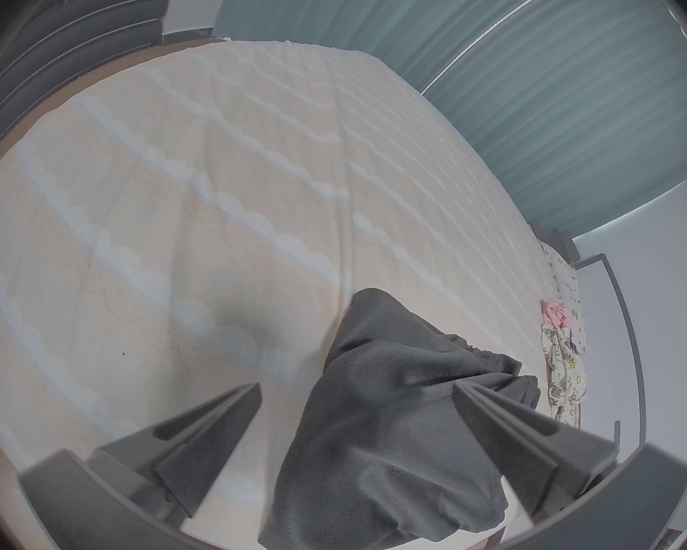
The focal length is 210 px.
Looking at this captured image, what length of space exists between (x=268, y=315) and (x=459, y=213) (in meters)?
0.374

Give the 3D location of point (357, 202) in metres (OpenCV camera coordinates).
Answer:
(0.014, -0.074, 0.209)

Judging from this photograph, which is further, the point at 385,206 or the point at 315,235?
the point at 385,206

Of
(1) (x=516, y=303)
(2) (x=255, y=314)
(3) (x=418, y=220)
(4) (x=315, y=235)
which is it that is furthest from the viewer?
(1) (x=516, y=303)

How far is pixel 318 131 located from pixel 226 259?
0.199 m

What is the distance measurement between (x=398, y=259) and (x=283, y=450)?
187 mm

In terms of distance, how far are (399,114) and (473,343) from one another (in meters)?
0.509

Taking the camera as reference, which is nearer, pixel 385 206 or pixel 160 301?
pixel 160 301

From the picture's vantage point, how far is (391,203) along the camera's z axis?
0.788 feet

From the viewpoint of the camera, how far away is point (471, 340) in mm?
233

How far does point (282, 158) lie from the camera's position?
0.184 metres

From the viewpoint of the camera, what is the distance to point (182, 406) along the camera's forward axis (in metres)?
0.082

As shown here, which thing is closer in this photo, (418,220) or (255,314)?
(255,314)

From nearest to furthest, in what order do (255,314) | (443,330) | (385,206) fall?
(255,314), (443,330), (385,206)

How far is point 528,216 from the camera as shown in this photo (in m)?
1.336

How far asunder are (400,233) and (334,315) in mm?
129

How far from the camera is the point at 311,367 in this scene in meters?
0.127

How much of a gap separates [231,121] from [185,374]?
8.69 inches

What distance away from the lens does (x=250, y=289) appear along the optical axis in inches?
4.98

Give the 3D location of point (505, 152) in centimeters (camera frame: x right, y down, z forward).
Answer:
(107.7, -84.7, 106.7)

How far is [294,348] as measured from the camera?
127 millimetres

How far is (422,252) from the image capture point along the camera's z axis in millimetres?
237

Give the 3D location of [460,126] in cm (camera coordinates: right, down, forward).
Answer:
(74.5, -97.7, 107.8)
